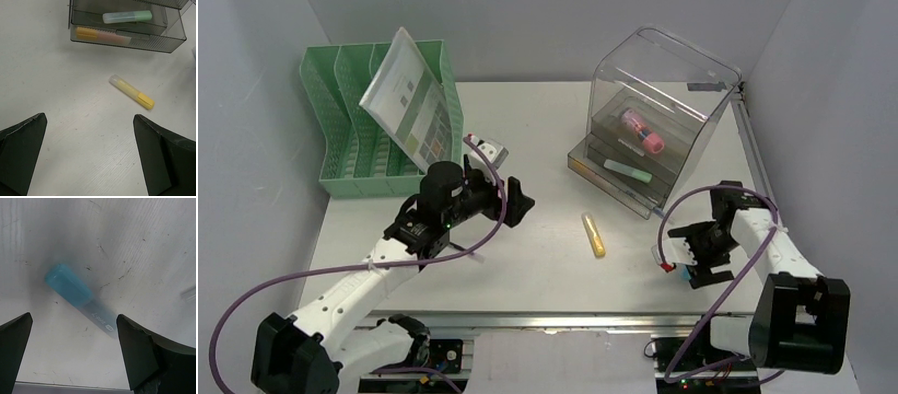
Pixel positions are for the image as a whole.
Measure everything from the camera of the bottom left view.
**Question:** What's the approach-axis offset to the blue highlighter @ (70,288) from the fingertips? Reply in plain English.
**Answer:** The approach depth from the fingertips to the blue highlighter @ (70,288) is about 0.6 inches.

